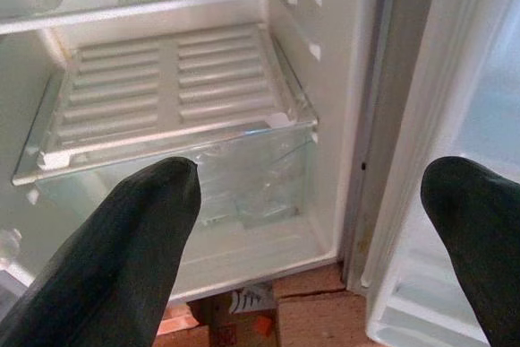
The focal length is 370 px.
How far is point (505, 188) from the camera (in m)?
0.077
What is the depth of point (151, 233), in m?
0.070
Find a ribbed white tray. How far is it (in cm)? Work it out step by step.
Location: (148, 90)
Edge pixels: (53, 111), (280, 69)
Apparent size = √((280 − 53)² + (111 − 69)²) = 231 px
Physical size ≈ 29.3 cm
Distance = focal length × physical size / apparent size = 370 × 29.3 / 231 = 46.9 cm
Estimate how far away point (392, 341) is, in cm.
41.1
